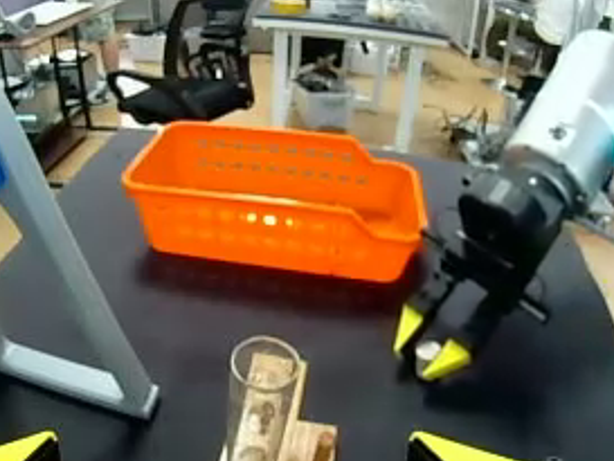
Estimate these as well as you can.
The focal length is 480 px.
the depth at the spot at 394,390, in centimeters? approximately 37.6 cm
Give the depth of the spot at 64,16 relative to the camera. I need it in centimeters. approximately 170.0 cm
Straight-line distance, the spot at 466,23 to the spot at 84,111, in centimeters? approximately 387.8 cm
